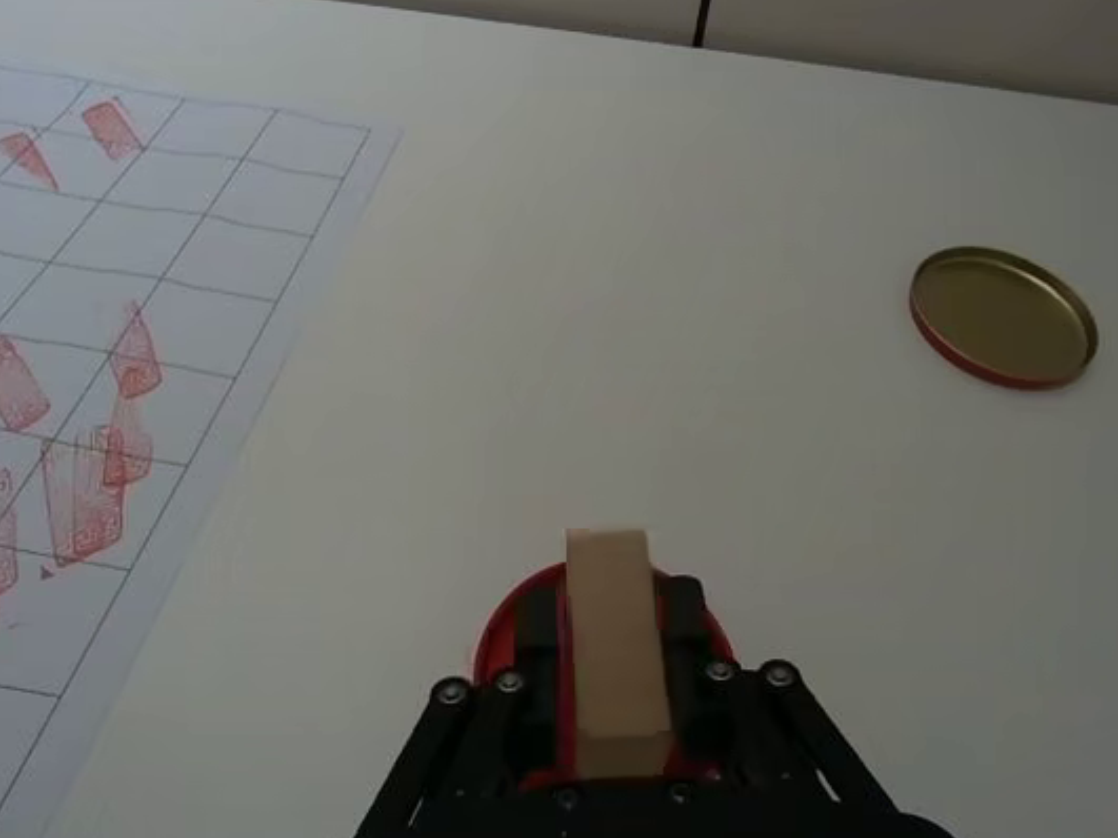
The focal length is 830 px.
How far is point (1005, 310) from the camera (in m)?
0.30
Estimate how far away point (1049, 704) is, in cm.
21.9
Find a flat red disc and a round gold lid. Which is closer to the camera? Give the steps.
Flat red disc: at (493, 626), depth: about 21.1 cm
Round gold lid: at (1005, 316), depth: about 30.2 cm
Comparison: 21.1 < 30.2
Closer: flat red disc
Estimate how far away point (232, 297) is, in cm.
27.2
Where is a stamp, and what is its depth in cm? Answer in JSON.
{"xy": [607, 584], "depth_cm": 17.0}
